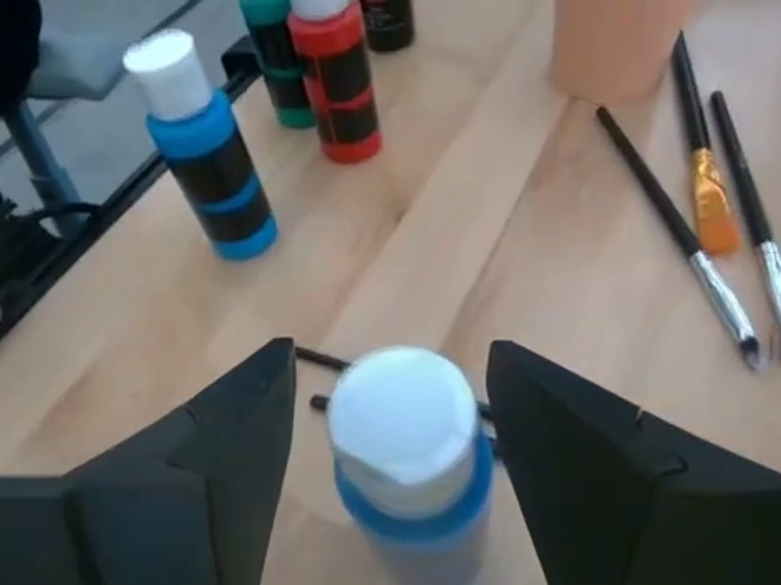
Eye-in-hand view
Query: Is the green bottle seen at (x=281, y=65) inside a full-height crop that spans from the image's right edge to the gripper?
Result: no
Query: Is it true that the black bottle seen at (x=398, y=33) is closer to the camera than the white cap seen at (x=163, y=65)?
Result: no
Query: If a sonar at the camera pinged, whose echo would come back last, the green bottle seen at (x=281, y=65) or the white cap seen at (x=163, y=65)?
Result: the green bottle
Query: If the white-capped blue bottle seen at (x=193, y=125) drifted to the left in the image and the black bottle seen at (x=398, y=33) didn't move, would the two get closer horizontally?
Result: no
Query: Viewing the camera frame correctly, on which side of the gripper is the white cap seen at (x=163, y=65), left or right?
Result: left
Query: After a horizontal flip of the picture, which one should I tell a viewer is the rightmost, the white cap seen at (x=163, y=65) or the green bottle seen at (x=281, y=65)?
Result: the white cap
